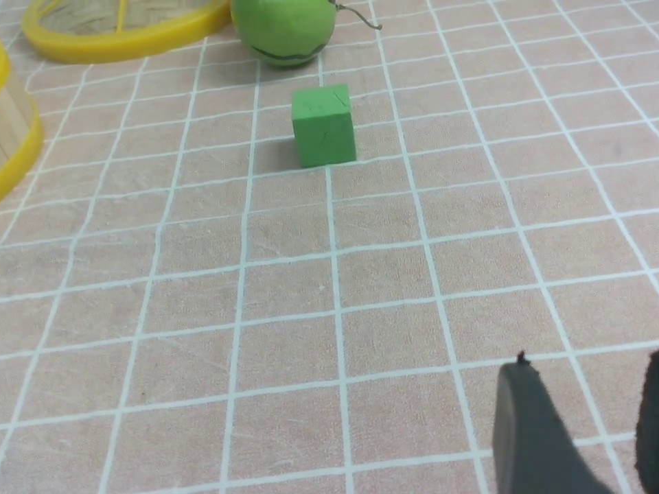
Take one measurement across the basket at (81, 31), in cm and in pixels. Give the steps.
True span ≈ 16.9 cm
Edge pixels: (22, 31), (215, 31)
Apparent span = 215 − 22 = 193 px
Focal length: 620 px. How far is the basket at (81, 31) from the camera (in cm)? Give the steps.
Depth = focal length × true span / apparent span = 620 × 16.9 / 193 = 54.3 cm
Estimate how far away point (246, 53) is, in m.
0.504
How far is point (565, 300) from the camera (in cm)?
28.1
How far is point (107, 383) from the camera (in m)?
0.284
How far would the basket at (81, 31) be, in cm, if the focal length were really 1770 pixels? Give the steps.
Depth = focal length × true span / apparent span = 1770 × 16.9 / 193 = 155.0 cm
